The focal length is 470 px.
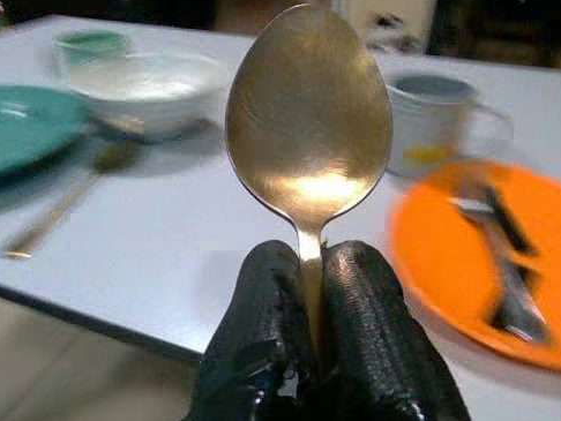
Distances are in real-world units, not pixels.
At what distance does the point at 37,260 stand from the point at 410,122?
314 millimetres

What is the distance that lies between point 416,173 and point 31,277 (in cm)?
32.4

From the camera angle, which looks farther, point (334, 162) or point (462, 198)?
point (462, 198)

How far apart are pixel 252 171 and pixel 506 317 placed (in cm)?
23.1

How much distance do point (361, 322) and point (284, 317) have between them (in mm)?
11

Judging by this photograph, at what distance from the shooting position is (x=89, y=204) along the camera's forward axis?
0.382 m

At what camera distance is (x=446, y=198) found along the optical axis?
38.8 cm

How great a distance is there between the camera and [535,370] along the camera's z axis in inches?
10.18

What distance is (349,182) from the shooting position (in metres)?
0.124

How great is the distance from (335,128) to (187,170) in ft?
1.059

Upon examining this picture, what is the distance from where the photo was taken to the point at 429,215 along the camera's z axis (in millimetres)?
369

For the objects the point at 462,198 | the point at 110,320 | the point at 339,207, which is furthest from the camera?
the point at 462,198

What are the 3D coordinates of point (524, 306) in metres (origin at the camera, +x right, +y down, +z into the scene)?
(0.150, 0.059, 0.288)

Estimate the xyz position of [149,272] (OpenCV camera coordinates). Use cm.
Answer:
(-9.0, 4.3, 32.0)

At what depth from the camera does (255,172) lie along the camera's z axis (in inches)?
4.84

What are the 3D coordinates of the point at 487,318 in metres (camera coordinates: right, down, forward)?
(0.126, 0.066, 0.285)

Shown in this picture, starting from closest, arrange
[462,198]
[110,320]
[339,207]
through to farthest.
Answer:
[339,207]
[110,320]
[462,198]

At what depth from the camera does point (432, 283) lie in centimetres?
30.2

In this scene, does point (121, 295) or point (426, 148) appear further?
point (426, 148)

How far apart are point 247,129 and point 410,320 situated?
0.234 feet

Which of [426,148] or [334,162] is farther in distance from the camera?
[426,148]

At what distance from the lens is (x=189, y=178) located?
421 millimetres

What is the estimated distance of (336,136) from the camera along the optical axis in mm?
125
